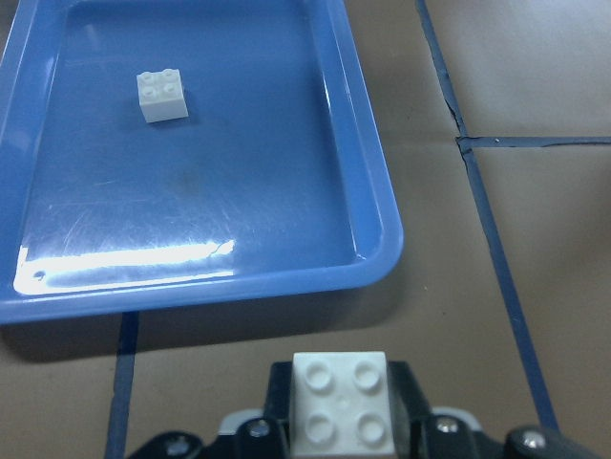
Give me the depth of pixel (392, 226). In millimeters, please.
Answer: I'd say 268 millimeters.
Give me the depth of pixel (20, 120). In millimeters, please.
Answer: I'd say 315 millimeters.
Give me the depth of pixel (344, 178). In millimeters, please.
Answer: I'd say 319 millimeters.
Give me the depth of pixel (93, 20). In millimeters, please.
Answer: I'd say 392 millimeters.
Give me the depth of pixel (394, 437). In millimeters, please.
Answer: I'd say 121 millimeters.
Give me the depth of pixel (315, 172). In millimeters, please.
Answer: I'd say 323 millimeters.
